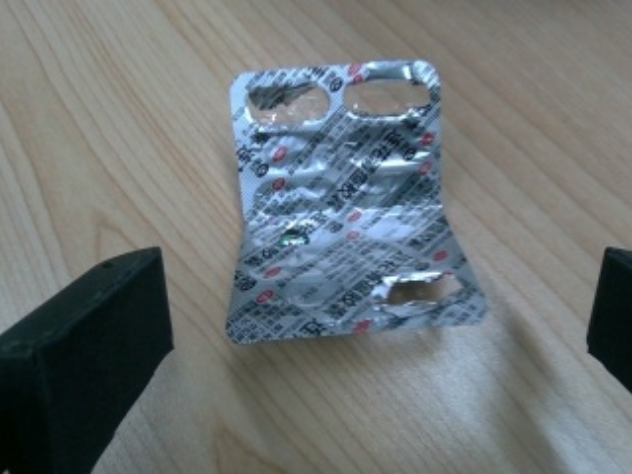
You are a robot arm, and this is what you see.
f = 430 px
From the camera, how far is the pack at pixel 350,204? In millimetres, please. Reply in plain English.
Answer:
From the viewpoint of this photo, the pack at pixel 350,204 is 123 mm away.
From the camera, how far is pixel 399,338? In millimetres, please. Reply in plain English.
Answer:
From the viewpoint of this photo, pixel 399,338 is 113 mm away.
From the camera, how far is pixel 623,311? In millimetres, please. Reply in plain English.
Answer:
From the viewpoint of this photo, pixel 623,311 is 78 mm away.
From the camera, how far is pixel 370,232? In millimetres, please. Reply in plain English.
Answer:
From the viewpoint of this photo, pixel 370,232 is 116 mm away.
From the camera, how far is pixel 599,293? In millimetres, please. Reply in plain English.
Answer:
From the viewpoint of this photo, pixel 599,293 is 84 mm away.
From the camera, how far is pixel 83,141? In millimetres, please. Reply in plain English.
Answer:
From the viewpoint of this photo, pixel 83,141 is 146 mm away.
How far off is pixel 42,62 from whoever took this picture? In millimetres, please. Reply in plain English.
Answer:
The estimated depth of pixel 42,62 from the camera is 162 mm.
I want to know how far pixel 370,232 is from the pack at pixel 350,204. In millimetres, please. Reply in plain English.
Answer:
Measured point to point, pixel 370,232 and the pack at pixel 350,204 are 11 mm apart.
